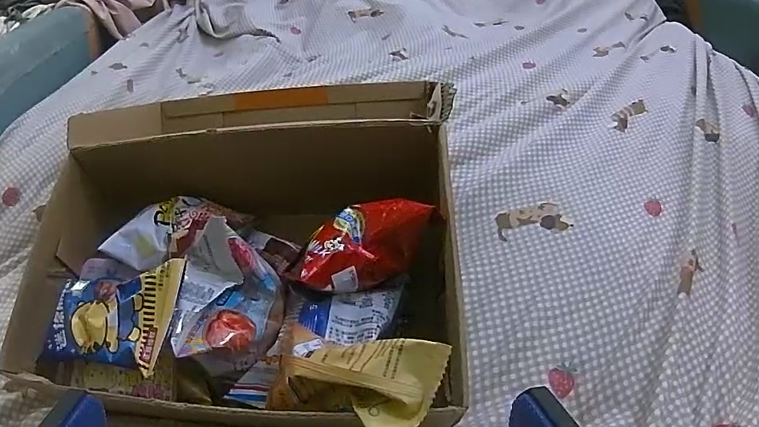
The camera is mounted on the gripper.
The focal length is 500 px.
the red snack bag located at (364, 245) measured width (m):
0.055
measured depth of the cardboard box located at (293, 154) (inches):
13.4
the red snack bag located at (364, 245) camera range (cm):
28.7
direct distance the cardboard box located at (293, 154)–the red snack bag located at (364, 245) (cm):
9.4
